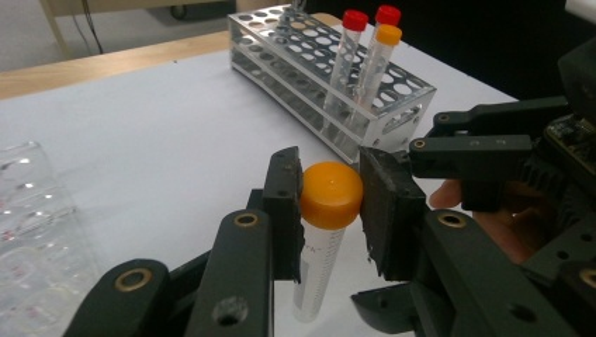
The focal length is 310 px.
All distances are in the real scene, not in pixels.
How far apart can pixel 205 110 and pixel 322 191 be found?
0.987ft

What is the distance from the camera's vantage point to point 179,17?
2.08 metres

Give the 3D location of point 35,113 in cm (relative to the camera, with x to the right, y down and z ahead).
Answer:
(-27.3, -5.8, 31.7)

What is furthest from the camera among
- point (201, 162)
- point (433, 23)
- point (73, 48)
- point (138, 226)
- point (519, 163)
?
point (73, 48)

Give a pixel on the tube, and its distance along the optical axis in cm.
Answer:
(319, 264), 11.0 cm

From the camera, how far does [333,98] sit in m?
0.30

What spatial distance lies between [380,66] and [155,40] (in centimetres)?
192.6

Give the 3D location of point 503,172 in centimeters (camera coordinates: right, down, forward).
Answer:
(9.3, 0.2, 13.6)

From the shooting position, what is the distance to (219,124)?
34.2 cm

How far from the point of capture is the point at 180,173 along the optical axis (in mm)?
285

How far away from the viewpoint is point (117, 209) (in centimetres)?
25.0

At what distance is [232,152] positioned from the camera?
1.030 ft

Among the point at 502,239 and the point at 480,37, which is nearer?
the point at 502,239

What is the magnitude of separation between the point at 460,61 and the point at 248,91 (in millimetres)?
886

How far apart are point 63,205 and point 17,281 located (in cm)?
6.6

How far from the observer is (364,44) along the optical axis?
546 millimetres

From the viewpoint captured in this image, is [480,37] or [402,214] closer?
[402,214]

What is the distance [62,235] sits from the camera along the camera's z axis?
22.5 centimetres
